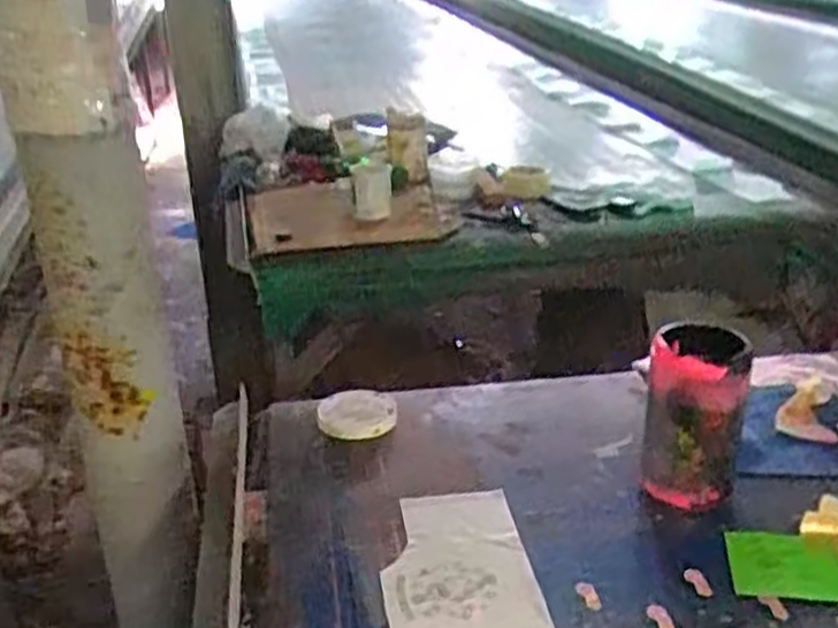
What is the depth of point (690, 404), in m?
0.84
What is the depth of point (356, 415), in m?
1.04
